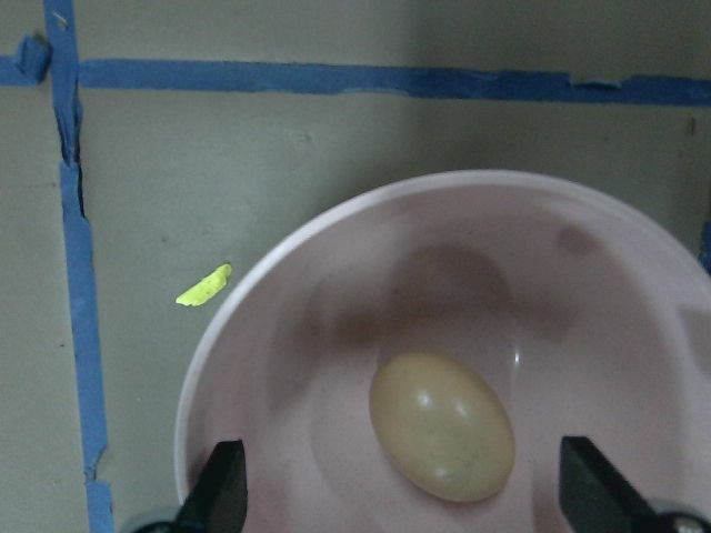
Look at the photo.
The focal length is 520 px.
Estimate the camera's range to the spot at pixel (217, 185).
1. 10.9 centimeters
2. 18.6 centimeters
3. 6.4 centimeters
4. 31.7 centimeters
2
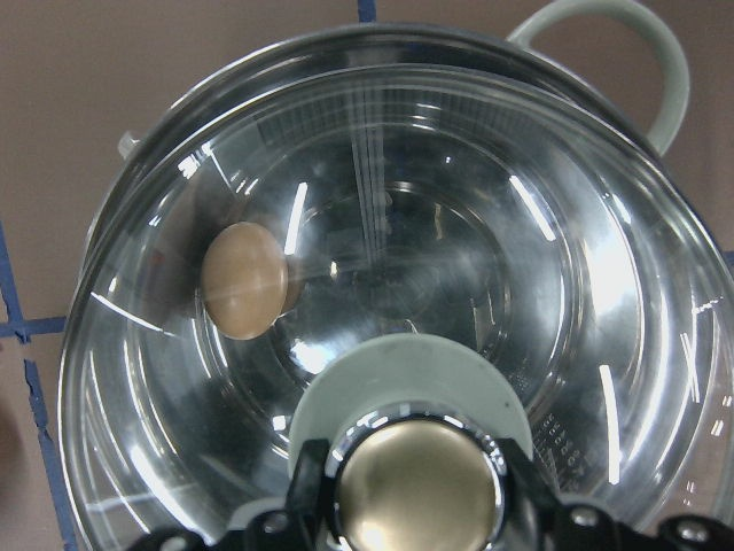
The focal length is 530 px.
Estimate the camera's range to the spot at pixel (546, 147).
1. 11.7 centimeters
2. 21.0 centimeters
2
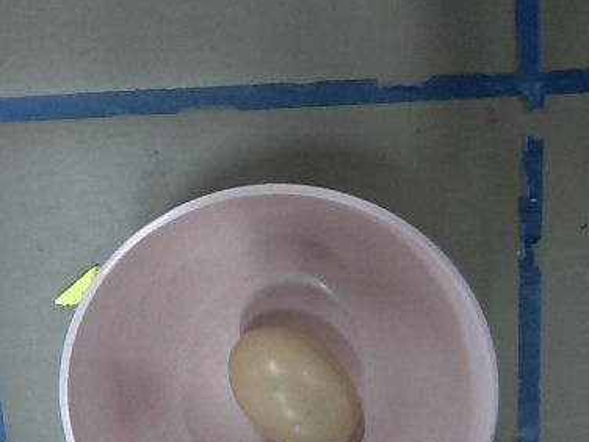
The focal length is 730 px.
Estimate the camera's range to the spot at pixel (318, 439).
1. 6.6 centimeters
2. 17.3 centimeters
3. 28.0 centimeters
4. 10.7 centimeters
3
